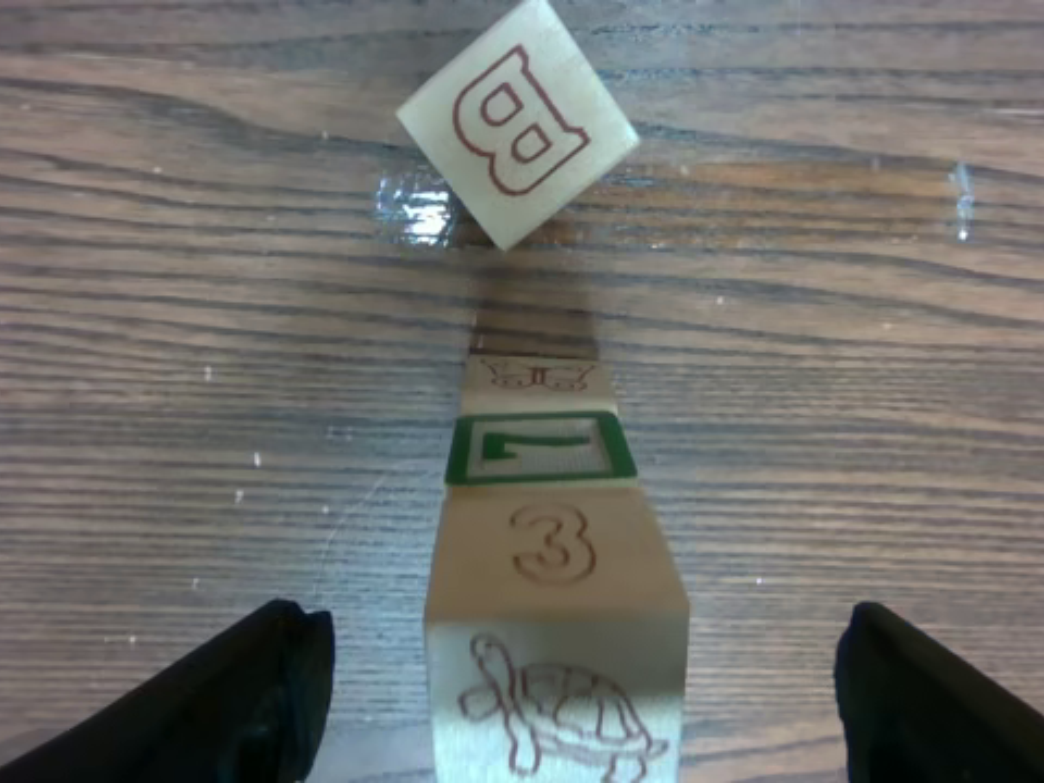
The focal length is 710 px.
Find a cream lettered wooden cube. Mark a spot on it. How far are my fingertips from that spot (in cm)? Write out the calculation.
Where the fingertips would meet: pixel (552, 643), depth ≈ 9.5 cm
Cream lettered wooden cube: pixel (516, 122), depth ≈ 11.6 cm
Ahead = object depth - fingertip depth = 11.6 - 9.5 = 2.1 cm
Right of the fingertips ≈ -0.6 cm
Down from the fingertips ≈ -7.8 cm
Distance = sqrt(ahead^2 + right^2 + down^2) = sqrt(2.1^2 + (-0.6)^2 + (-7.8)^2) = 8.1 cm
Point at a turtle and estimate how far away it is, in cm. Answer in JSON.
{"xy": [568, 714], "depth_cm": 8.2}
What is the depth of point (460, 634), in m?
0.078
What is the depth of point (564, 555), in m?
0.089
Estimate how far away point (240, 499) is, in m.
0.168
